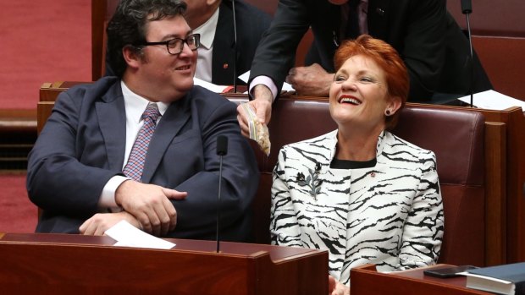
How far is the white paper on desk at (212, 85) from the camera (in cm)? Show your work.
Opposite edges: (193, 78), (231, 88)
Physical size: about 10.1 cm
Apparent size = sqrt((231 - 193)^2 + (88 - 78)^2) = 39 px
Focal length: about 3830 px
Depth = focal length * physical size / apparent size = 3830 * 10.1 / 39 = 991.9 cm
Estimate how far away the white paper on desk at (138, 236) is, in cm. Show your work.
Opposite edges: (115, 224), (169, 249)
Physical size: about 14.0 cm
Apparent size = sqrt((169 - 115)^2 + (249 - 224)^2) = 60 px
Depth = focal length * physical size / apparent size = 3830 * 14.0 / 60 = 893.7 cm
